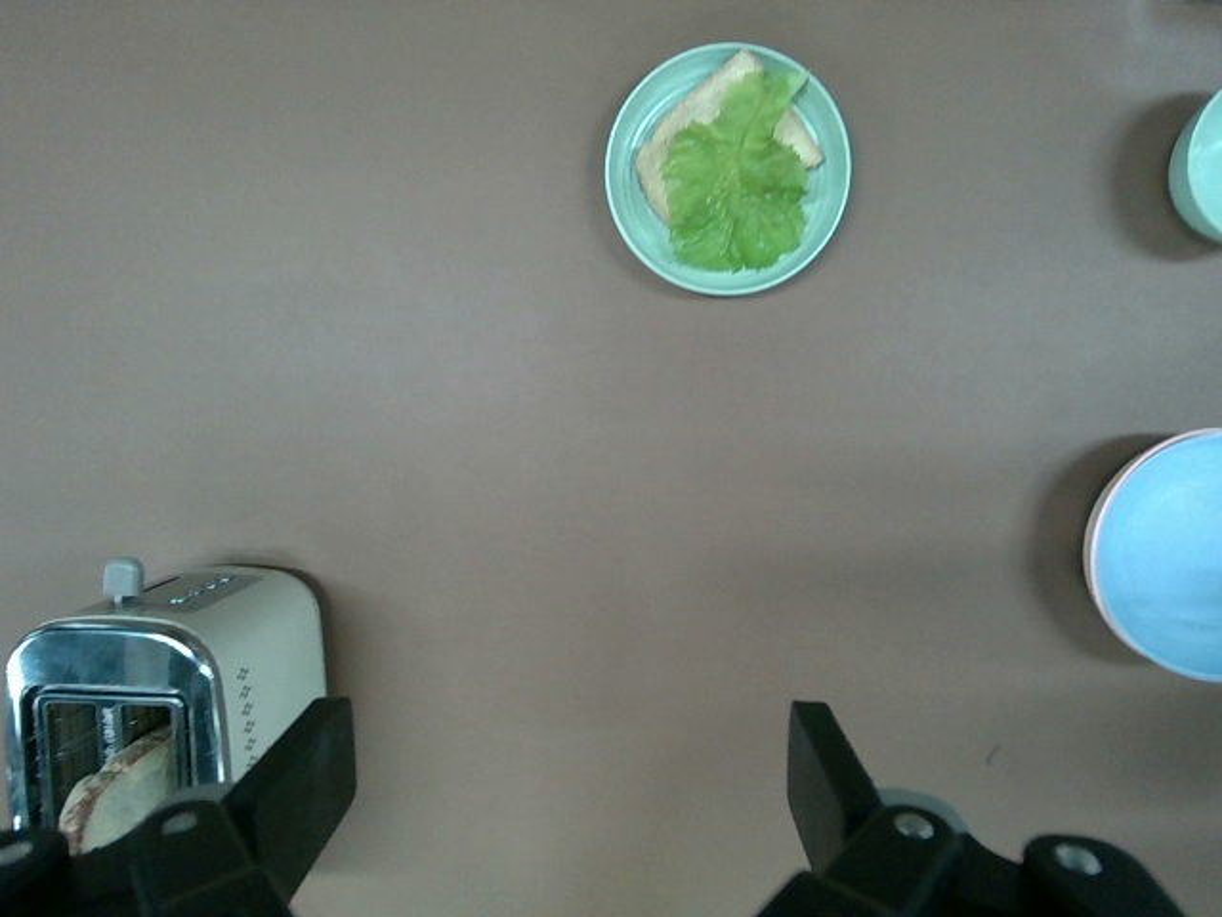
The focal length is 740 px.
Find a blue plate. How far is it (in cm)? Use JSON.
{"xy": [1156, 520], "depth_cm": 61.4}
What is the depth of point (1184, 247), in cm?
61.7
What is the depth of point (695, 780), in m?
0.671
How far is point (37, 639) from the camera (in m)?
0.488
